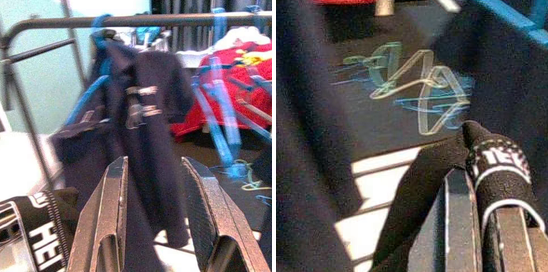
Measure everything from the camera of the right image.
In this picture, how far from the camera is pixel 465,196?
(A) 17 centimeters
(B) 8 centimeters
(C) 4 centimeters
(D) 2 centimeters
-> B
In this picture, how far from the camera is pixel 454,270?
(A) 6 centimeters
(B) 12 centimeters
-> A
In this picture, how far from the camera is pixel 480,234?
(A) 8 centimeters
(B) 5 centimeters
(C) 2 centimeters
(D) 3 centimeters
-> A
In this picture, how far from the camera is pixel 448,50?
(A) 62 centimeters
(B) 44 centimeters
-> A
